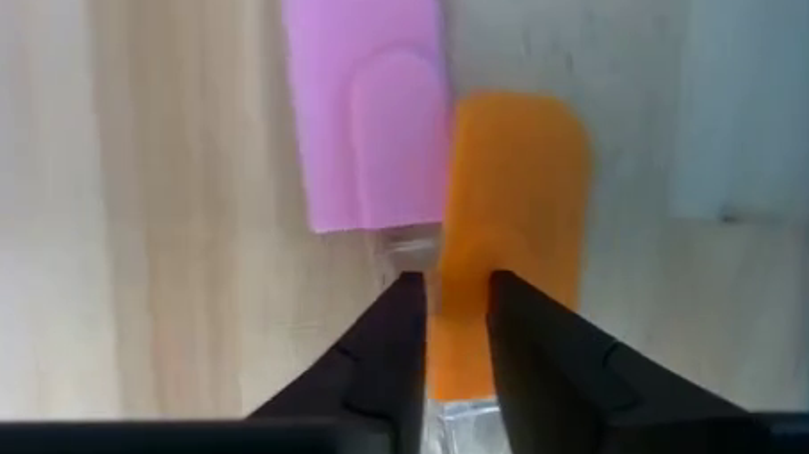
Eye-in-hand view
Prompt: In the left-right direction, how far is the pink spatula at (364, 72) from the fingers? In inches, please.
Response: left: 0.8 inches

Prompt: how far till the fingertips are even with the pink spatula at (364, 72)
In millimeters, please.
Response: 16 millimeters

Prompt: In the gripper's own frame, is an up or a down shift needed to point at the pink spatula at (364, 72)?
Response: up

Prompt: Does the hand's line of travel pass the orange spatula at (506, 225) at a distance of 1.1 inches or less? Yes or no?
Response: yes

